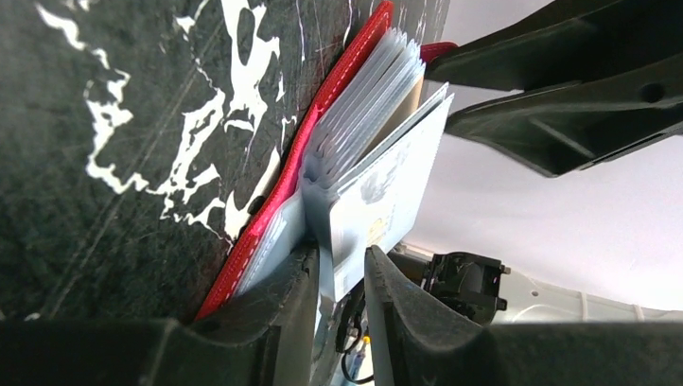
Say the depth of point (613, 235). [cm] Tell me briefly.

The range from the camera to point (613, 235) is 67.4 centimeters.

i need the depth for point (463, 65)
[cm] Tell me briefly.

In camera coordinates, point (463, 65) has a depth of 18.7 centimeters.

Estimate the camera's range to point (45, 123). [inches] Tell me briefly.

In this image, the depth of point (45, 123) is roughly 1.7 inches.

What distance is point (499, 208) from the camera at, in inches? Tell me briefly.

Along the camera's viewing axis, point (499, 208) is 28.4 inches out.

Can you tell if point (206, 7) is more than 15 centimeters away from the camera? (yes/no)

No.

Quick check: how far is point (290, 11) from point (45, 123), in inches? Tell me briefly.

Measured point to point, point (290, 11) and point (45, 123) are 2.4 inches apart.

